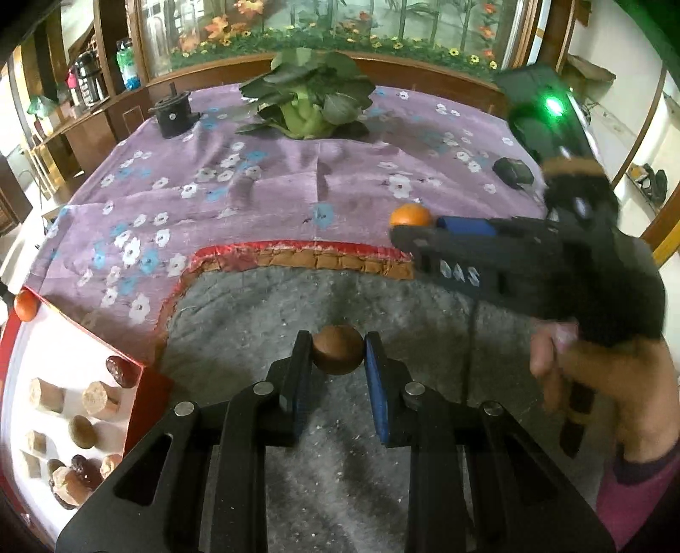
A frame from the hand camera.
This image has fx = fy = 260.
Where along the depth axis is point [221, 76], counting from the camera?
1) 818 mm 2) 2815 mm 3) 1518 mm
1) 818 mm
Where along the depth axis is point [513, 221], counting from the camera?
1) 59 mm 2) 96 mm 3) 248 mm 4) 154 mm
4) 154 mm
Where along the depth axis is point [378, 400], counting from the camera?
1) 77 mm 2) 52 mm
1) 77 mm
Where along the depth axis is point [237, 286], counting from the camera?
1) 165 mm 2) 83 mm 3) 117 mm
1) 165 mm
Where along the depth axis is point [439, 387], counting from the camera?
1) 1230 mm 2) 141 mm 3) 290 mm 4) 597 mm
2) 141 mm
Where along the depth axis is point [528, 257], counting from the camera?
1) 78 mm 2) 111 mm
1) 78 mm
